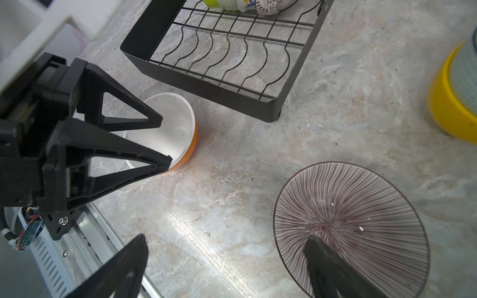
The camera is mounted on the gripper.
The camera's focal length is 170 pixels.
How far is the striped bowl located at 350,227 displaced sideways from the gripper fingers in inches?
right by 5.4 inches
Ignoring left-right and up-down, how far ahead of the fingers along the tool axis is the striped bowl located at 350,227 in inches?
approx. 2.7 inches
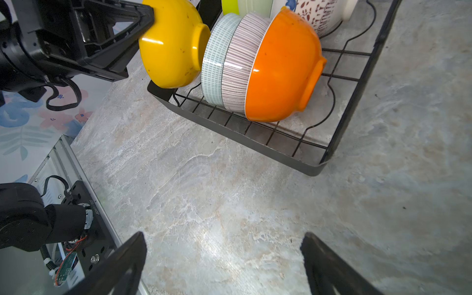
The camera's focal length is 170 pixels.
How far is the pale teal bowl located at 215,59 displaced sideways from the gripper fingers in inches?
left by 0.5 inches
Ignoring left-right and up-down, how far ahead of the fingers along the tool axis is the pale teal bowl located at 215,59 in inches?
approx. 5.9 inches
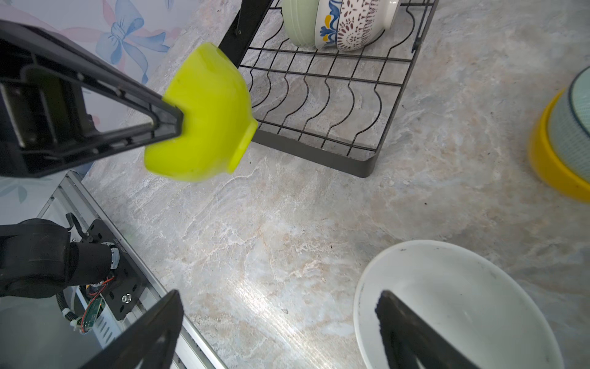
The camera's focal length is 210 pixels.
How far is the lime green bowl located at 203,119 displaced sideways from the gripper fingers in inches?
left by 2.2 inches
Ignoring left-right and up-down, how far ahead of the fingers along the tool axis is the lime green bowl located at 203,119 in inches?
approx. 3.3 inches
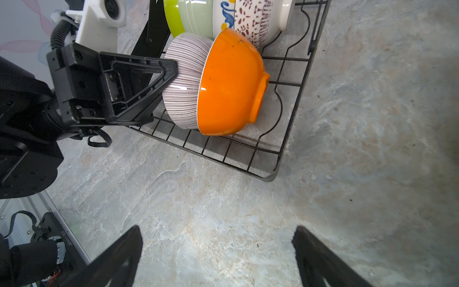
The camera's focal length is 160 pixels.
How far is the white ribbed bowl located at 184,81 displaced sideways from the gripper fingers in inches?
left by 1.5 inches
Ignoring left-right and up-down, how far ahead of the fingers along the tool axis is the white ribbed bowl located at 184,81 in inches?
approx. 4.7 inches
